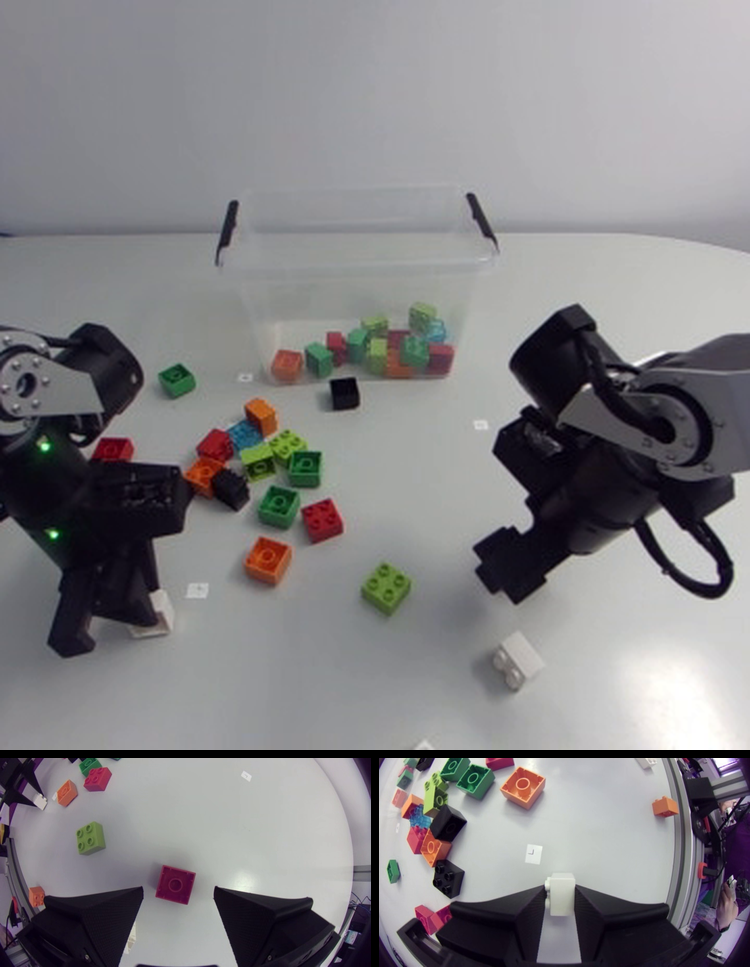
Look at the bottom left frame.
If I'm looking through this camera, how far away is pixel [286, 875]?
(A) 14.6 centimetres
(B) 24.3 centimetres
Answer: A
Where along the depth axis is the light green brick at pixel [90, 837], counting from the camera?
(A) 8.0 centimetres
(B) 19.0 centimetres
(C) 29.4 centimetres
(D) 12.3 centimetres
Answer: D
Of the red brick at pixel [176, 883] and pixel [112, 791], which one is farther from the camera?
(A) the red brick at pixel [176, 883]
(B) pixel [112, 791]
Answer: B
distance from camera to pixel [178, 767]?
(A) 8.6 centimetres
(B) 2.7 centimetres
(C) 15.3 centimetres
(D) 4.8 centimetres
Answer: C
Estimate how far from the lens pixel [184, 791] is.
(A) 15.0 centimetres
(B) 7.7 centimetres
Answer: A
